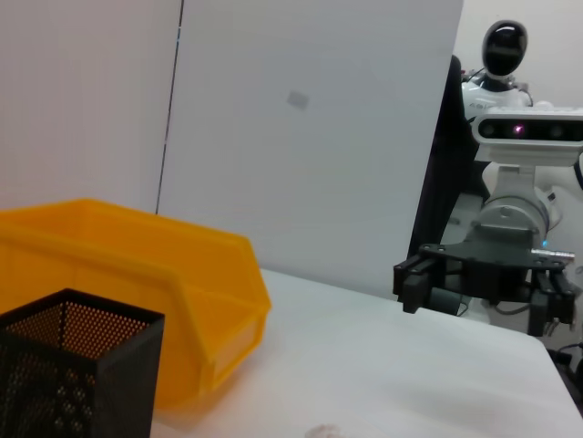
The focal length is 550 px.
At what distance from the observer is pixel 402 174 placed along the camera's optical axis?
0.807 m

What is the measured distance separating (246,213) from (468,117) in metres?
1.600

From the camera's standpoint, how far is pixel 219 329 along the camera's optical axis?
51.9cm

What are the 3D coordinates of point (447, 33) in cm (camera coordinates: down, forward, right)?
(-25.7, 76.5, 22.2)

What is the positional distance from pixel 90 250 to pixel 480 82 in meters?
2.103

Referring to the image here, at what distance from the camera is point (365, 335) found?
66.2 cm

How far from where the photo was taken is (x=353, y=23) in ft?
2.568

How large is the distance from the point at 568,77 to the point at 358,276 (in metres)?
2.061

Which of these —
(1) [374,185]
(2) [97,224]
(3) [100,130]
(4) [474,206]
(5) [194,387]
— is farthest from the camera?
(4) [474,206]

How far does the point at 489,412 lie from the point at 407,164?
38.2 cm

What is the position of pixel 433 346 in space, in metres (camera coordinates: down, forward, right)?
(0.149, 0.664, 0.176)

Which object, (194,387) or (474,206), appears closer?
(194,387)

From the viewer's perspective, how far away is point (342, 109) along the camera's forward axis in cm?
80.6

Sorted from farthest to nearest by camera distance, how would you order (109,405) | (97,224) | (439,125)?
(439,125) > (97,224) > (109,405)

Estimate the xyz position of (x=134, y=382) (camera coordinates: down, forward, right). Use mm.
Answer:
(90, 312, -84)

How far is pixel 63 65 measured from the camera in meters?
0.610

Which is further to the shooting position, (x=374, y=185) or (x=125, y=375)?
(x=374, y=185)

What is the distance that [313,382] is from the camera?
0.523 m

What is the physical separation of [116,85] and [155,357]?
48.0 cm

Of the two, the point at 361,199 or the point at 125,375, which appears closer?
the point at 125,375

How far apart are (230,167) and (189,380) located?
19.32 inches

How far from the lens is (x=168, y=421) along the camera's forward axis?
42.4 centimetres

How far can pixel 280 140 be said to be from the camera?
0.830 m
